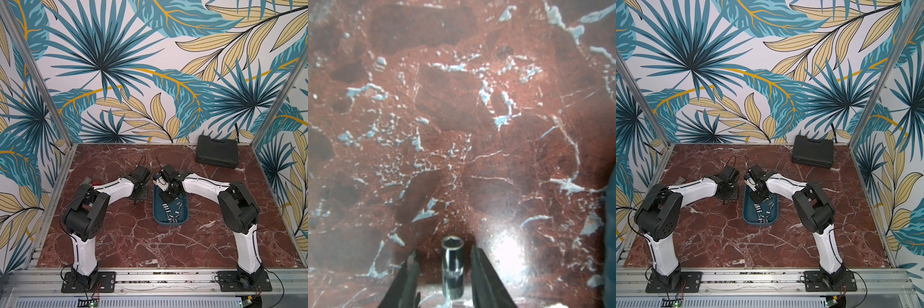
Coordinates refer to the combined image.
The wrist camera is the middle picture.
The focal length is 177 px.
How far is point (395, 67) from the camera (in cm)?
9.0
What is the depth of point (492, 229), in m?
0.097
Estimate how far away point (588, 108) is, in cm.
9.3
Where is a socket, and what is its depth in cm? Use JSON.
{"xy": [451, 266], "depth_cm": 8.7}
